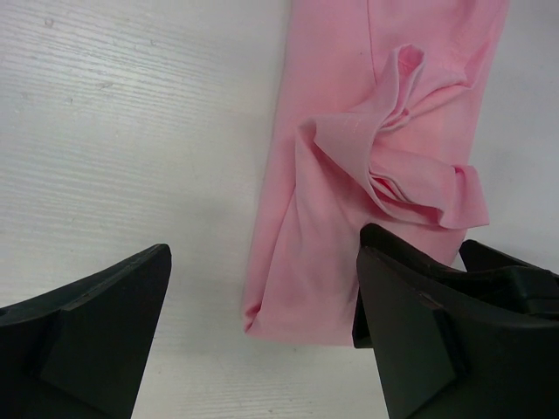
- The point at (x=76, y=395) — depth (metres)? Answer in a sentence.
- The distance between the lens and the point at (x=76, y=395) is 0.082 meters.
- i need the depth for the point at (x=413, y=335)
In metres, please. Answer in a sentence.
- The distance from the camera to the point at (x=413, y=335) comes out to 0.090 meters.
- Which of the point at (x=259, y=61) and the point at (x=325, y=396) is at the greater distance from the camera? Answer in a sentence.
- Of the point at (x=259, y=61) and the point at (x=325, y=396), the one farther from the camera is the point at (x=325, y=396).
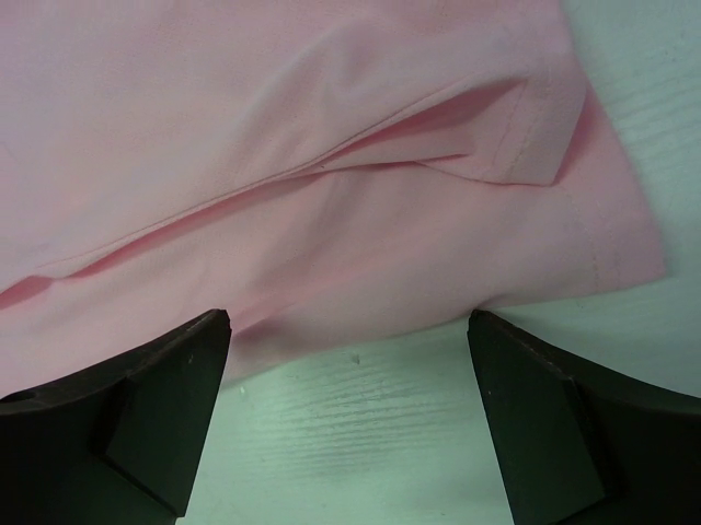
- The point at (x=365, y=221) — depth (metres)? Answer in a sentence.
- The distance between the lens and the point at (x=365, y=221) is 0.154 meters.
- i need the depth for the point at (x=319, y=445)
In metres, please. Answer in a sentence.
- The distance from the camera to the point at (x=319, y=445) comes out to 0.174 meters.
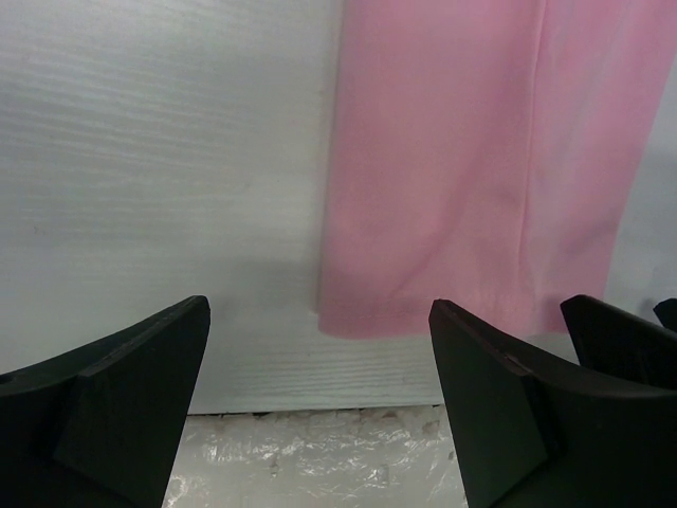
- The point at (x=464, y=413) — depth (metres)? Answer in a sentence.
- The distance between the lens and the point at (x=464, y=413) is 0.110 meters.
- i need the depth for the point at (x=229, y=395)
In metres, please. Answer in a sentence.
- The distance from the camera to the point at (x=229, y=395) comes out to 0.192 meters.
